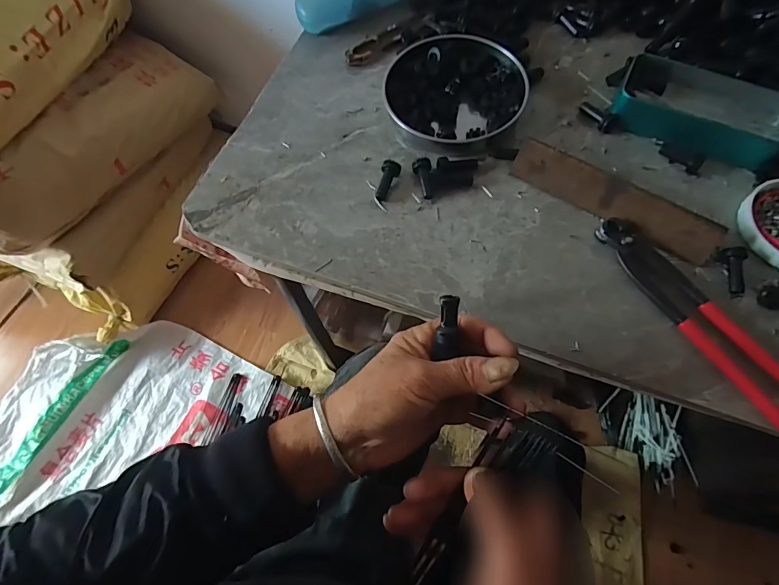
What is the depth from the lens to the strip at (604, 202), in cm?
37.7
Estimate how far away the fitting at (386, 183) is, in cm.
39.9
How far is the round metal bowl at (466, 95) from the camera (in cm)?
42.9
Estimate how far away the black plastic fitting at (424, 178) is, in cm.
39.8
